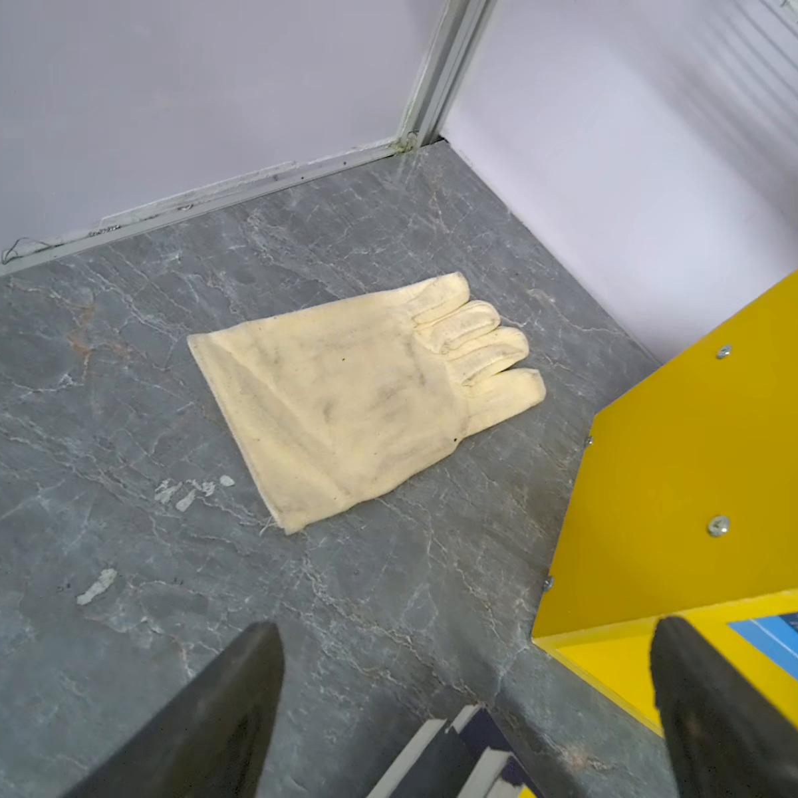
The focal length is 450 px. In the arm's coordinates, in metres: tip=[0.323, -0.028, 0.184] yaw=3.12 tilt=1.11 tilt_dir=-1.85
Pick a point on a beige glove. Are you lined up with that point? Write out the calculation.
Beige glove: at (354, 386)
Where the gripper would land if lowered vertically: (288, 688)
Error right in the picture: about 0.010 m
Error up in the picture: about 0.166 m
Picture right, in the arm's axes = (cos(yaw), sin(yaw)) = (cos(3.12), sin(3.12)) = (-1.000, 0.022)
Picture up, in the arm's axes = (-sin(yaw), cos(yaw)) = (-0.022, -1.000)
Move = error right * picture right + error up * picture up = 0.010 * (-1.000, 0.022) + 0.166 * (-0.022, -1.000) = (-0.014, -0.166) m
New position = tip + move = (0.323, -0.028) + (-0.014, -0.166) = (0.309, -0.194) m
Distance to move = sqrt((-0.014)^2 + (-0.166)^2) = 0.167 m
Lined up (within 0.02 m)? 0.167 >= 0.02, so no
